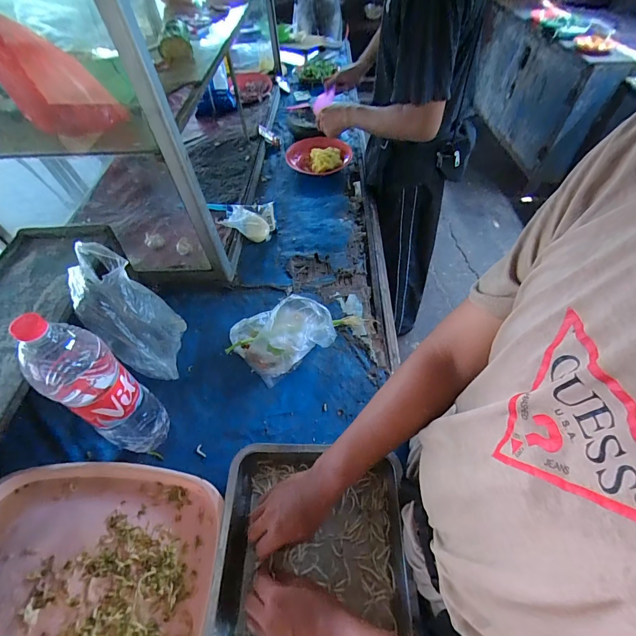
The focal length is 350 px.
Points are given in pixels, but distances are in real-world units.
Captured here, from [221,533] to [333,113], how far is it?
100.7 centimetres

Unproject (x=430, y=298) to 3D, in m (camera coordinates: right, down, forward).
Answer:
(0.574, -0.100, 1.792)

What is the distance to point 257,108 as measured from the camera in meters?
1.298

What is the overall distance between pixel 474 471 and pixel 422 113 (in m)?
0.804

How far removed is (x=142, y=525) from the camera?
1.668 feet

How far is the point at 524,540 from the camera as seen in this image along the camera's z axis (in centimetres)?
24.2

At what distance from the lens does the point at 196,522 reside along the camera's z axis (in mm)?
518

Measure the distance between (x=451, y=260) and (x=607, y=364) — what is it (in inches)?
76.30

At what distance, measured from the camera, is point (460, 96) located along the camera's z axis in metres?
0.918

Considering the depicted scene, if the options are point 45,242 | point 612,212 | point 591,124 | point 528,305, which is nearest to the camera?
point 612,212

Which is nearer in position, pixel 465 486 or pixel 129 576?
pixel 465 486

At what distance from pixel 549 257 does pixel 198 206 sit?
58.9cm

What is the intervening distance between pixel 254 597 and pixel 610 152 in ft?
1.851

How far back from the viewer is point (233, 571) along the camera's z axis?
0.480 metres

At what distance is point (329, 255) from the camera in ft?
2.868

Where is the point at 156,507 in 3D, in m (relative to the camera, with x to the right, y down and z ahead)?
(-0.244, 0.285, 0.528)

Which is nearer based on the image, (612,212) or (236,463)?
(612,212)

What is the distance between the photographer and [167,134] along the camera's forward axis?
0.554 meters

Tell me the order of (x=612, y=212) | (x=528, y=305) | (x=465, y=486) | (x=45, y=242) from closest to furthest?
(x=612, y=212)
(x=528, y=305)
(x=465, y=486)
(x=45, y=242)

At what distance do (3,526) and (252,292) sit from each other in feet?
1.857

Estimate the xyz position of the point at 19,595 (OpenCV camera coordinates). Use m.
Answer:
(-0.392, 0.365, 0.460)

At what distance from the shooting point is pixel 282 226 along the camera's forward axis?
940mm

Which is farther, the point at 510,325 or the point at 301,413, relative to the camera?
the point at 301,413
